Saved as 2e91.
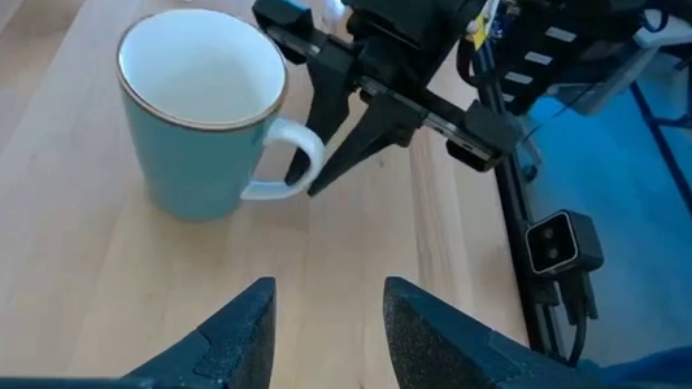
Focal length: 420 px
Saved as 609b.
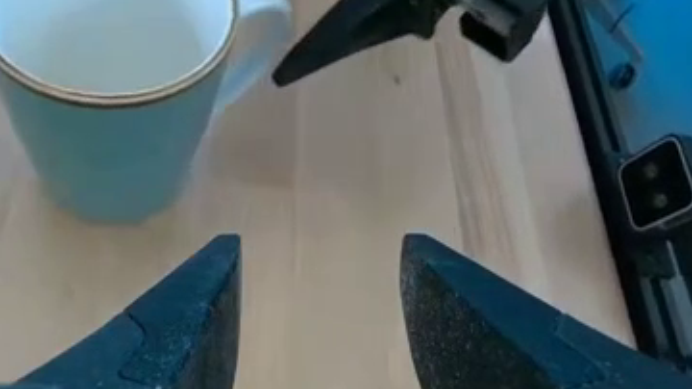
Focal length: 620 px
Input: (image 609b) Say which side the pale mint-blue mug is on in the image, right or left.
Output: left
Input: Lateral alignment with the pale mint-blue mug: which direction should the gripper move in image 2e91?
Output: left
